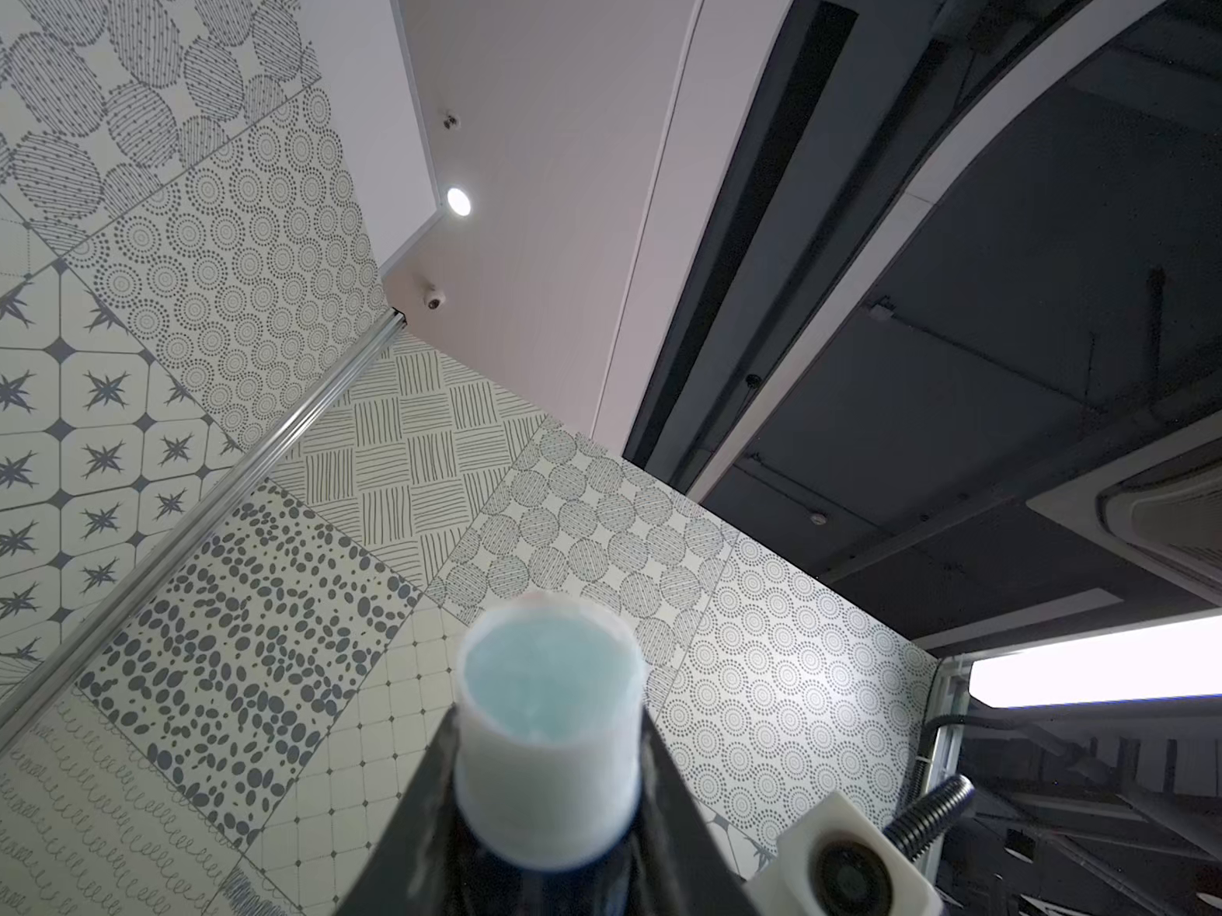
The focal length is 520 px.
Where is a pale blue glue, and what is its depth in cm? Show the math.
Position in the image: (547, 671)
Edge pixels: (499, 625), (599, 725)
Span in the image = √((599 - 499)² + (725 - 625)²) = 141 px
Real span ≈ 1.7 cm
Distance from the camera = focal length × real span / span in the image = 520 × 1.7 / 141 = 6.3 cm
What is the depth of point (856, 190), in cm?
211.3
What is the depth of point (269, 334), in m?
0.77
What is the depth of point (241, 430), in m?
0.81
